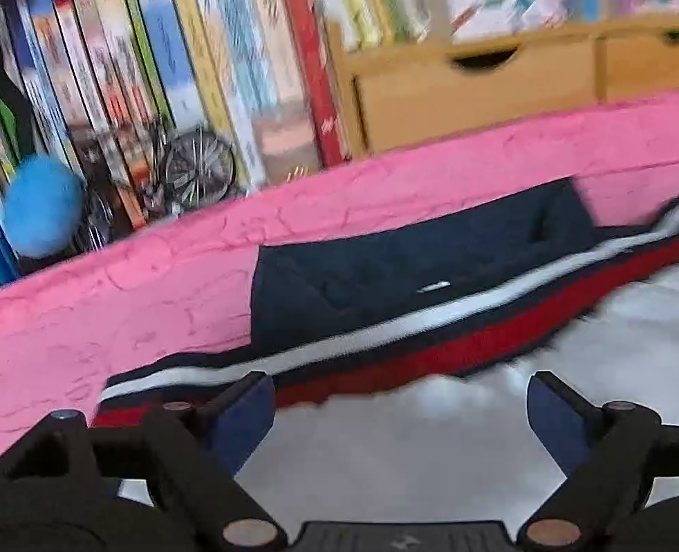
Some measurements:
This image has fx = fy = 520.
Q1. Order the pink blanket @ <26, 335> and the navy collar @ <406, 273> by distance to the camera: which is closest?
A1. navy collar

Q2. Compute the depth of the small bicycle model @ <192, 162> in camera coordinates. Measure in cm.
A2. 41.3

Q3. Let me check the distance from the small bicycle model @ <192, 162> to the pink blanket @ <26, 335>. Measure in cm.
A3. 19.6

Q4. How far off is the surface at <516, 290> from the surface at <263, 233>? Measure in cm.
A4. 18.7

